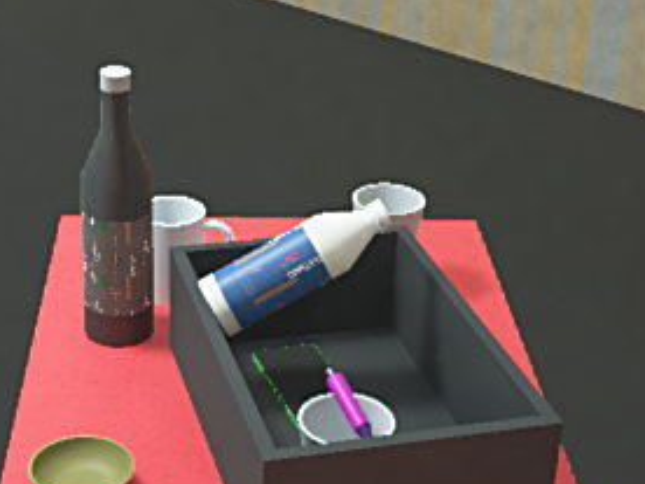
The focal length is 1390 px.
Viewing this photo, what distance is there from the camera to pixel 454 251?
5.670 feet

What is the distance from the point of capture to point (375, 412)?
1280mm

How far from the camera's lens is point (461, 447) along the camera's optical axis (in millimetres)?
1173

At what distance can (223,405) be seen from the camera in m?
1.252

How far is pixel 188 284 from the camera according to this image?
4.501ft

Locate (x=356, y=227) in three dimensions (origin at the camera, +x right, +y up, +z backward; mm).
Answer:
(33, 14, -1369)

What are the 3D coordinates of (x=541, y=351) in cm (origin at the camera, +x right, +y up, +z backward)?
(43.6, -21.9, -284.4)

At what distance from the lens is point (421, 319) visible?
145.5cm

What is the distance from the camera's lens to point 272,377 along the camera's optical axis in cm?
143.0

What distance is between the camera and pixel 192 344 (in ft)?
4.478

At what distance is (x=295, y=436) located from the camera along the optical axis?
1356 mm

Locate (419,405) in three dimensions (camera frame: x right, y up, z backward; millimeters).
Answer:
(96, -164, -1415)
